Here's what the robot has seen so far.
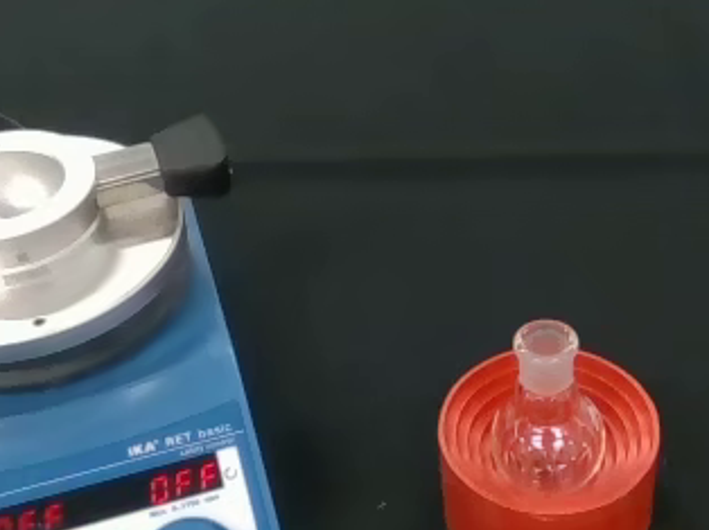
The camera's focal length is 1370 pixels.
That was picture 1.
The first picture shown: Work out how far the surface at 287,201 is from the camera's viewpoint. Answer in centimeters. about 78.1 centimetres
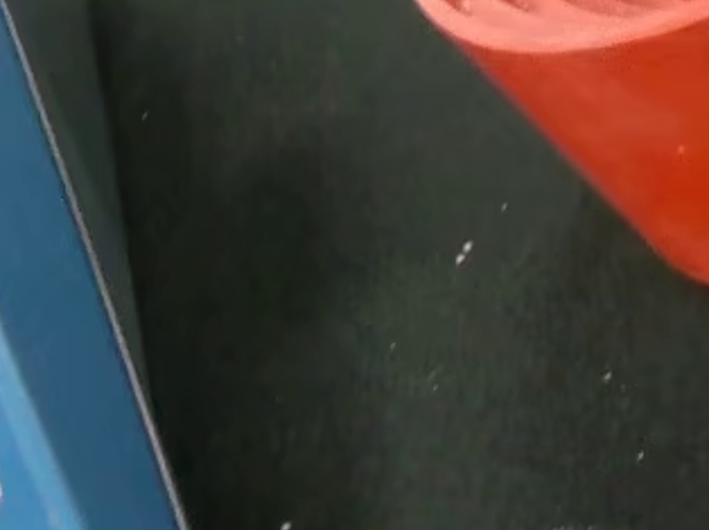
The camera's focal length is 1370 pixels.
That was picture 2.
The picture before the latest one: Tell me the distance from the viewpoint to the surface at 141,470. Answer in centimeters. about 58.0 centimetres
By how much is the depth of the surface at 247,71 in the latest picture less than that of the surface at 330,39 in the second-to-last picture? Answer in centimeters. 61.1 centimetres
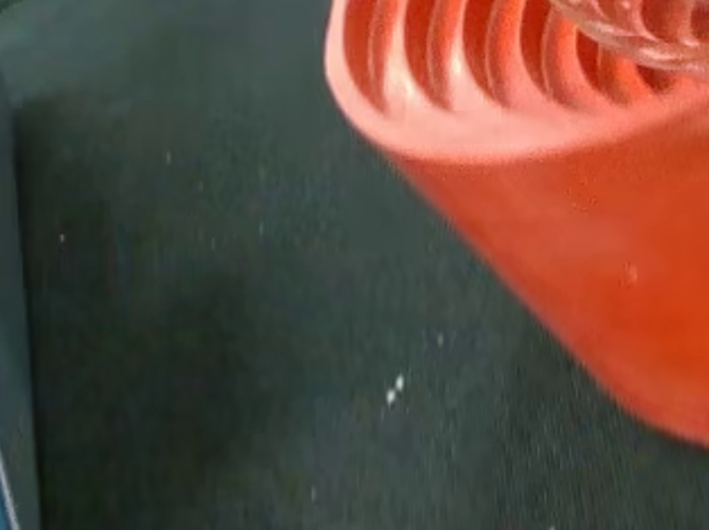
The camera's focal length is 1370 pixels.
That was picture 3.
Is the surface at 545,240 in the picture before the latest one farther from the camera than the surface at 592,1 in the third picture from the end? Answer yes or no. no
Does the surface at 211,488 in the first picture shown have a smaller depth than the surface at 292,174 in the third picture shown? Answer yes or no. no
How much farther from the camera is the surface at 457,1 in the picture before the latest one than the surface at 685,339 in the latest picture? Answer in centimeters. 3.0 centimetres
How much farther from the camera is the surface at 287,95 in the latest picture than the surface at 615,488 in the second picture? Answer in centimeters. 10.3 centimetres
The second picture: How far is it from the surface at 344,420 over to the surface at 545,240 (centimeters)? about 4.0 centimetres
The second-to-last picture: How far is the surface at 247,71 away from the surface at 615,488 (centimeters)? about 15.1 centimetres
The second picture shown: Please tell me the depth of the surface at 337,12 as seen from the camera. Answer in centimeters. about 27.9 centimetres
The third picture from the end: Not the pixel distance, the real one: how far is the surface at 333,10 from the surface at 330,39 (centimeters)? about 3.7 centimetres
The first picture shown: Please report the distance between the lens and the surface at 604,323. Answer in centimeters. about 69.3 centimetres
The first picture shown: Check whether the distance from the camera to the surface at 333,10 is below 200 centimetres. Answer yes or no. yes
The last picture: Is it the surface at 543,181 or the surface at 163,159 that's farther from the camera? the surface at 163,159
